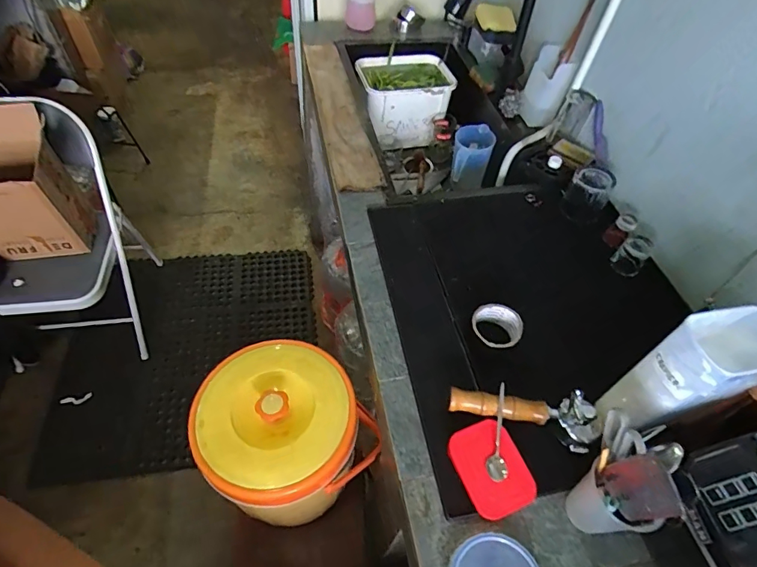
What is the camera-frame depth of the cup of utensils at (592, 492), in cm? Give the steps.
Opposite edges: (628, 416), (574, 526)
True size across the view ~ 14.8 cm
Apparent size = sqrt((628 - 574)**2 + (526 - 416)**2) = 123 px
Focal length ~ 440 px
Depth = focal length * true size / apparent size = 440 * 14.8 / 123 = 52.9 cm
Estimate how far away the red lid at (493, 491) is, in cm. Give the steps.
Opposite edges: (469, 425), (513, 513)
True size across the view ~ 13.5 cm
Apparent size = sqrt((513 - 469)**2 + (513 - 425)**2) = 98 px
Depth = focal length * true size / apparent size = 440 * 13.5 / 98 = 60.6 cm
